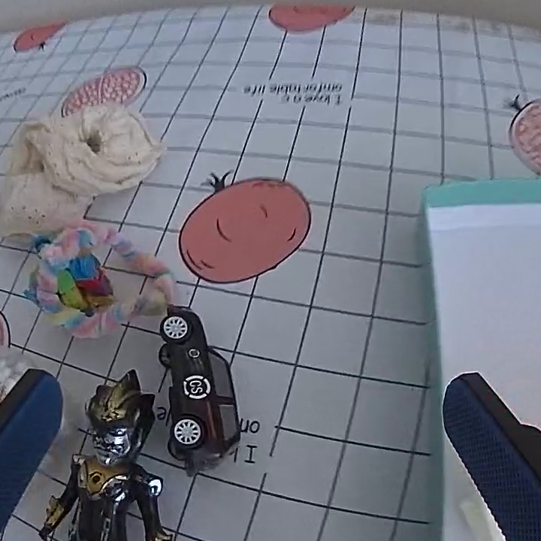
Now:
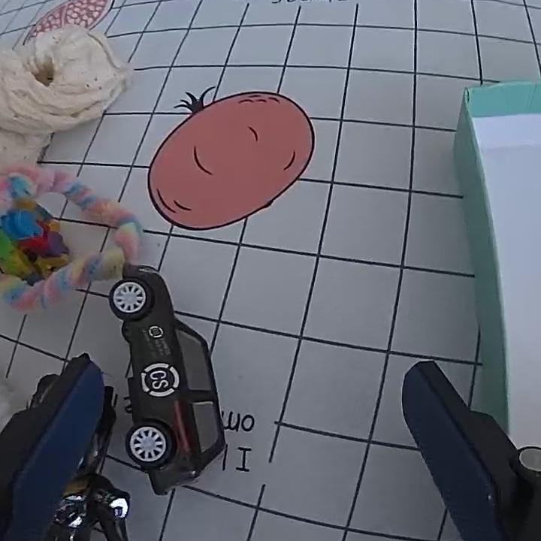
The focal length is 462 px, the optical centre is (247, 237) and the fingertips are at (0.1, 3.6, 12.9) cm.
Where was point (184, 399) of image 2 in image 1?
[213, 402]
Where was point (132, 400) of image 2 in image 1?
[172, 402]
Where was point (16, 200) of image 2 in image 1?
[81, 248]
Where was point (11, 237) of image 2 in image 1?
[75, 277]
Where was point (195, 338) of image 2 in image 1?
[221, 359]
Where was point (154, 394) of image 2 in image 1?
[192, 397]
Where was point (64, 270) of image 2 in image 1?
[117, 306]
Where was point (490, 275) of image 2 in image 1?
[434, 324]
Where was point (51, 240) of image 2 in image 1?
[102, 282]
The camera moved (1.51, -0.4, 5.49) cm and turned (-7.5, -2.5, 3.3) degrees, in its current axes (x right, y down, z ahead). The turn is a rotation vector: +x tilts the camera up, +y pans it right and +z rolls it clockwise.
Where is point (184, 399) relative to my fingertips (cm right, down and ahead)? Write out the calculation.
Same point in image 1: (213, 402)
Lens distortion: small
Corrected for the turn = (213, 402) rotated by (7.5, 2.5, -3.3) degrees = (242, 337)
Disparity in y = 337 - 399 = -62 px
Pixels from centre = 337 - 237 = 100 px
Depth = (focal length * move down - pixels from centre * move ahead) / disparity = (462 * (-0.4) - 100 * 5.49) / (-62) = (-184.8 - 549) / (-62) = -733.8 / (-62) = 11.8 cm
Right of the camera: about -1.7 cm
Down from the camera: about 4.4 cm
Offset = (right, down, depth) - fingertips = (-1.7, 4.4, 11.8) - (0.1, 3.6, 12.9) = (-1.8, 0.8, -1.1) cm
If I closed now, would that point be between the fingertips? yes
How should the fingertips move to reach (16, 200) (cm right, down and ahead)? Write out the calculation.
Same point in image 1: (81, 248)
Lens distortion: too large to triangulate
Depth: about 14.9 cm
Right of the camera: about -8.2 cm
Down from the camera: about -1.3 cm
Offset = (right, down, depth) - fingertips = (-8.2, -1.3, 14.9) - (0.1, 3.6, 12.9) = (-8.3, -4.9, 2.0) cm
If I closed now, would that point be between the fingertips? no
